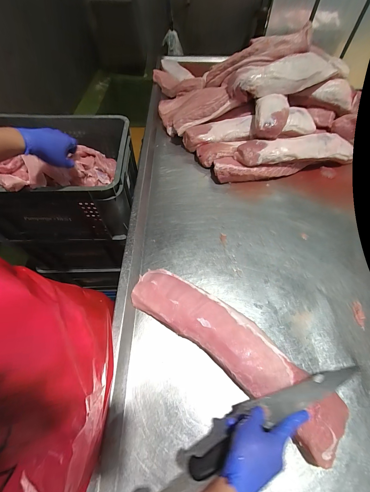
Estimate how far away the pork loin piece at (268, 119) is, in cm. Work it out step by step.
Opposite edges: (270, 94), (270, 139)
Physical size ≈ 17.4 cm
Size in the image = 139 − 94 = 45 px
Focal length ≈ 210 px
Distance from the camera = focal length × physical size / size in the image = 210 × 17.4 / 45 = 81.2 cm
